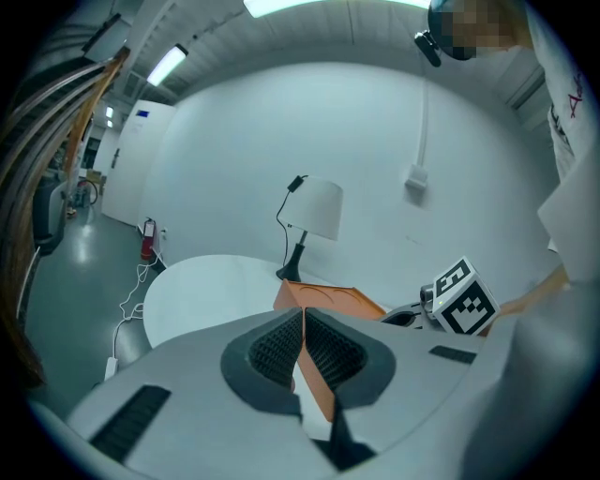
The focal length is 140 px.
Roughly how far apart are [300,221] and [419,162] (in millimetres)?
639

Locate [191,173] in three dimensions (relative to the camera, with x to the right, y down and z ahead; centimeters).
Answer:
(-93.2, -54.3, 96.2)

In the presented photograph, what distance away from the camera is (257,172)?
75.6cm

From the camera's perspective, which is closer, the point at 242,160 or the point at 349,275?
the point at 349,275

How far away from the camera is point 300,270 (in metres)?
0.66

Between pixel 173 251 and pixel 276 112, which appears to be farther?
pixel 173 251

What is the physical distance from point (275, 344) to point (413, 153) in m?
0.85

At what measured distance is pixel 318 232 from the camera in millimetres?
400

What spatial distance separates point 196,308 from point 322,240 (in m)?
0.53

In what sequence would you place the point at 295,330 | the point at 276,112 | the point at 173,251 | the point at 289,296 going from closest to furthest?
the point at 295,330 → the point at 289,296 → the point at 276,112 → the point at 173,251

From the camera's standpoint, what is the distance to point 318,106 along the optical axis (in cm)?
65.2

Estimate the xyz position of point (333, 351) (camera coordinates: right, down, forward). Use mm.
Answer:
(19, 70, 72)

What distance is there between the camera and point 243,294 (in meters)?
0.32

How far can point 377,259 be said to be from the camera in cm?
57.2

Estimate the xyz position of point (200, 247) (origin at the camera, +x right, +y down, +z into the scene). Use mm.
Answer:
(-737, 66, 898)

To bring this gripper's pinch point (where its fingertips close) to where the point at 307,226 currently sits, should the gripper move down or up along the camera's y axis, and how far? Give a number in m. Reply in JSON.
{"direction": "up", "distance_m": 0.086}

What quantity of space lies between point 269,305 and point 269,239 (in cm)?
43.9

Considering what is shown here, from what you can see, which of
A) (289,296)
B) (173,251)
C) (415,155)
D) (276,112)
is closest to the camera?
(289,296)

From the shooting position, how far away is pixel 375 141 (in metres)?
0.57

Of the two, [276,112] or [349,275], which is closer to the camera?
[349,275]

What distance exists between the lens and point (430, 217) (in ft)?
1.64

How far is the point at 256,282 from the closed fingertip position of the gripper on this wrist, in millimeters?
334

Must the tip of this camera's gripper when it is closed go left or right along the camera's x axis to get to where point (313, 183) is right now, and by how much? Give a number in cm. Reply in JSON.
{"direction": "right", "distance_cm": 2.8}

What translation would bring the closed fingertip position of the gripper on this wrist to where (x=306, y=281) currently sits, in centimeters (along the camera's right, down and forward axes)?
(0.9, 12.3, 44.4)

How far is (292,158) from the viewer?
69.4 cm

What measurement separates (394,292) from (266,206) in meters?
0.75

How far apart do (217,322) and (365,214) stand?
0.63 meters
